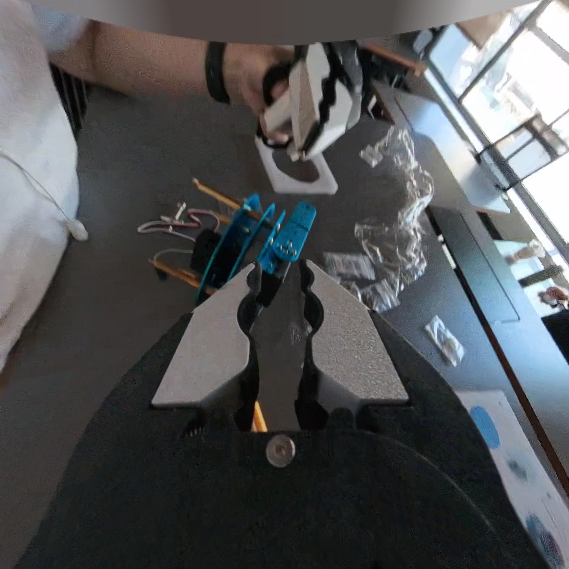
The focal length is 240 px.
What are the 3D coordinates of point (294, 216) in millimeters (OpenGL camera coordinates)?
(11, 78, -272)

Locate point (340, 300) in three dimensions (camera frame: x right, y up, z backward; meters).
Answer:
(0.023, -0.007, -0.100)

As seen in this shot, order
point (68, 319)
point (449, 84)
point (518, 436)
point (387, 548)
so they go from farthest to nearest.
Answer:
point (449, 84)
point (518, 436)
point (68, 319)
point (387, 548)

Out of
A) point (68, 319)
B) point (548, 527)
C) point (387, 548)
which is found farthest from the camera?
point (548, 527)

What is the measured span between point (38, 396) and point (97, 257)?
0.13m

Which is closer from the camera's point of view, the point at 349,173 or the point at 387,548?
the point at 387,548

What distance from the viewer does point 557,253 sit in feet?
8.04

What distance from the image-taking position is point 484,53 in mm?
3117

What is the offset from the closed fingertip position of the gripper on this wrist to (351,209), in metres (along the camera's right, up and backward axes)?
(0.118, 0.118, -0.263)

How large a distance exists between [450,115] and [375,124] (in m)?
3.88

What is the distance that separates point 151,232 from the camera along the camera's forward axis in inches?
10.78

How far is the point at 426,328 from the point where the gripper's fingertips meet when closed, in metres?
0.30

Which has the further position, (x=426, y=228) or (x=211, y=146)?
(x=426, y=228)

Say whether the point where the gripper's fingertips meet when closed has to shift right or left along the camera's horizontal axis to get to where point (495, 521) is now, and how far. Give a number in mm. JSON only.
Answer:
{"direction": "right", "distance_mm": 40}

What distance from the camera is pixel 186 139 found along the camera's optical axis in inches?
14.04

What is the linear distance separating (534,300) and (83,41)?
1903 mm

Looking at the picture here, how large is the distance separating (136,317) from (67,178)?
0.15 metres

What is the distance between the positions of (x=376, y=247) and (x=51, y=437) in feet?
1.40

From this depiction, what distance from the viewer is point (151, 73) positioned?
0.982 feet

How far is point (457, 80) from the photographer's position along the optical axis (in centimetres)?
346.2

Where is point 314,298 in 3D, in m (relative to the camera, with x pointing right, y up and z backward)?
(0.013, -0.006, -0.102)

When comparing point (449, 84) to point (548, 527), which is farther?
point (449, 84)

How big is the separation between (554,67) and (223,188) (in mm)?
4275

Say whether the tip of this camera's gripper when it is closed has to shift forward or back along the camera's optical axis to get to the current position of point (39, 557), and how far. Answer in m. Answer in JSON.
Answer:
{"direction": "back", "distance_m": 0.113}

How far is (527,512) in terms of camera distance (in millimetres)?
262

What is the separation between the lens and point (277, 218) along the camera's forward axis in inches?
13.77

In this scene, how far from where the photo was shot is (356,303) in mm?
99
